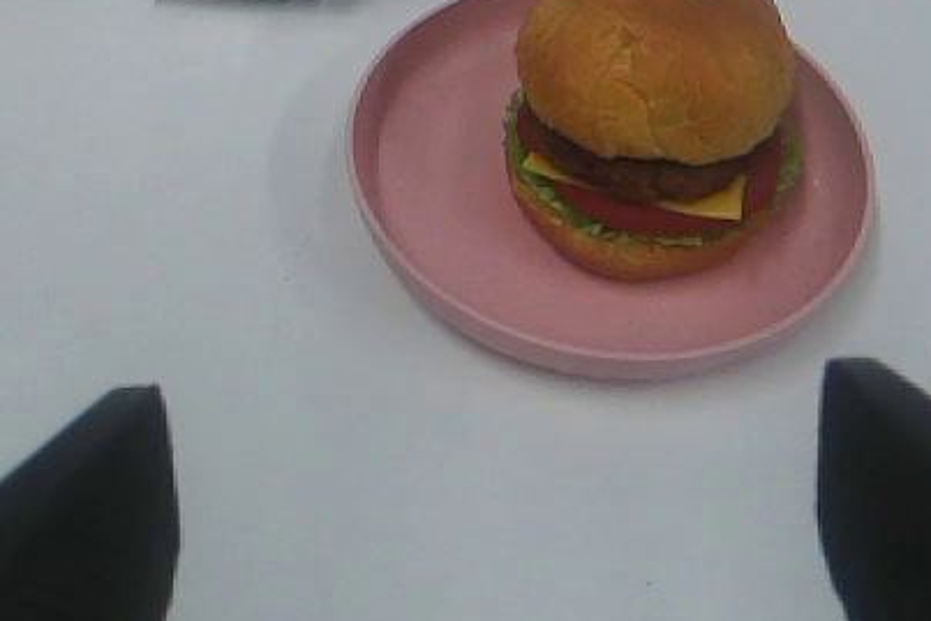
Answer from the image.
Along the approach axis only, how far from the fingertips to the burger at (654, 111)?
10.7 inches

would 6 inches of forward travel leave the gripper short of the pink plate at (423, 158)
yes

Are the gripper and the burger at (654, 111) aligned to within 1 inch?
no

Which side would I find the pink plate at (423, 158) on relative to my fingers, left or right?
left

